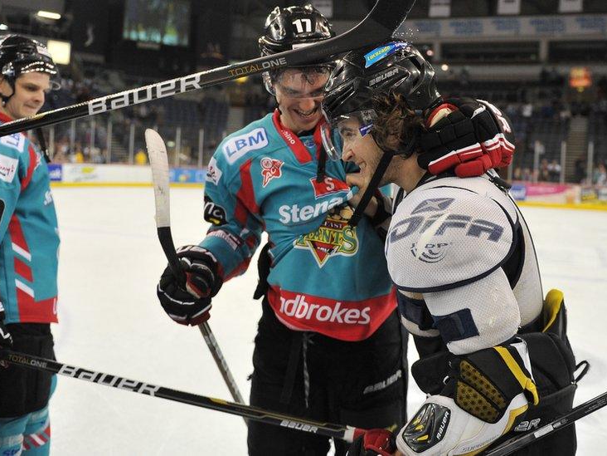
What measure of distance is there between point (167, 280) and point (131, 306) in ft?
8.76

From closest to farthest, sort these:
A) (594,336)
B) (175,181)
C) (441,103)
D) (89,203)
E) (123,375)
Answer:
1. (441,103)
2. (123,375)
3. (594,336)
4. (89,203)
5. (175,181)

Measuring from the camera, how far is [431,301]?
99cm

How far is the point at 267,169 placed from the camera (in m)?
1.67

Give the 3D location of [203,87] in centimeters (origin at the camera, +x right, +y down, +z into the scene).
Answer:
(-21, -30, 135)

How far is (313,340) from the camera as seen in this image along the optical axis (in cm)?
165

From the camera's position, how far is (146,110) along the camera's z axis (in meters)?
18.7

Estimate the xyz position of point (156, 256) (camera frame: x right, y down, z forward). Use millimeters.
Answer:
(-1337, 256, 5778)

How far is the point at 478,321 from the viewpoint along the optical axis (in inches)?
37.4

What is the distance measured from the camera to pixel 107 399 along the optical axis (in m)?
2.74

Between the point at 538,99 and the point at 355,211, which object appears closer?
the point at 355,211

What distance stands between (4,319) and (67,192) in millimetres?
10114

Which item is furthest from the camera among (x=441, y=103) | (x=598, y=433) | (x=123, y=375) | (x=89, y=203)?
(x=89, y=203)

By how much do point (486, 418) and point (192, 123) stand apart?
63.4ft

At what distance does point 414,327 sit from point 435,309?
18cm

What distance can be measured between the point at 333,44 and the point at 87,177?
1266 centimetres

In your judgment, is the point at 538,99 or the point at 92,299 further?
the point at 538,99

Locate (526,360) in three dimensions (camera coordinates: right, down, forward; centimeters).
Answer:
(35, 20, 98)

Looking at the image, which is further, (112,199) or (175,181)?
(175,181)

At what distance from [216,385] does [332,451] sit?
27.8 inches

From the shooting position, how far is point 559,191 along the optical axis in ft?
43.6

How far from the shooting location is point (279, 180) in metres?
1.65

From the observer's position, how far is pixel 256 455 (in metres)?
1.66
